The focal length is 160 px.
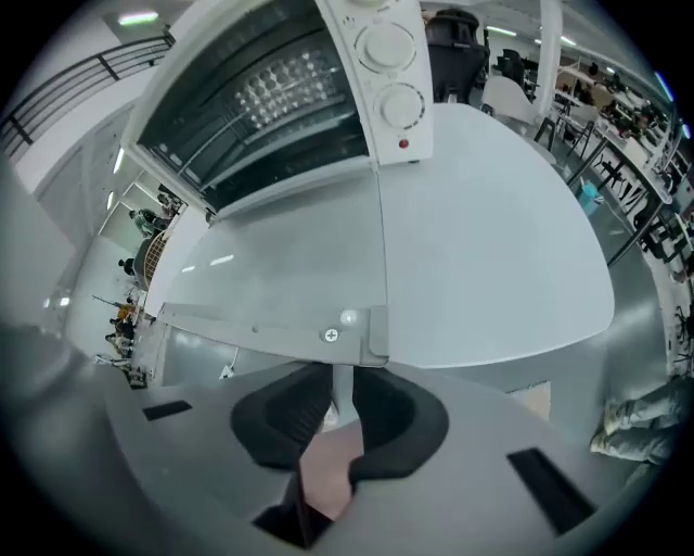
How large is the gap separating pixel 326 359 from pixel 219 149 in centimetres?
47.3

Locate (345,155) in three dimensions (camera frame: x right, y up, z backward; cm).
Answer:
(0.0, 16.5, -19.6)

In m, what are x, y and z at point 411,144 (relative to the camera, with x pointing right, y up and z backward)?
(0.078, 0.155, -0.157)

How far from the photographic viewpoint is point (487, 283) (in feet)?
0.40

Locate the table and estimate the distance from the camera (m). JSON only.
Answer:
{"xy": [489, 251], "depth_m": 0.131}

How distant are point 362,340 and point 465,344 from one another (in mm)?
97

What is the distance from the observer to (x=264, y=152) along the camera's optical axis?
7.40 inches

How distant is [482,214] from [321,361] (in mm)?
214

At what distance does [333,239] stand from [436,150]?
8.67 inches

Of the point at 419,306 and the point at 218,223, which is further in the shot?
the point at 218,223

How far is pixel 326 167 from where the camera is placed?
8.24 inches

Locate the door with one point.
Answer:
(283, 272)

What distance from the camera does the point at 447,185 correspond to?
0.568 feet

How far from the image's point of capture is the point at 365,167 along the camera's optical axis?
7.53 inches

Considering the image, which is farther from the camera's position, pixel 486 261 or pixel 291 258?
pixel 291 258

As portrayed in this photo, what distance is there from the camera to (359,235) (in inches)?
7.16

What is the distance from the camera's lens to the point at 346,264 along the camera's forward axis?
172mm

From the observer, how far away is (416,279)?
5.77 inches

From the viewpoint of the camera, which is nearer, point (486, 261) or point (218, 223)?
point (486, 261)
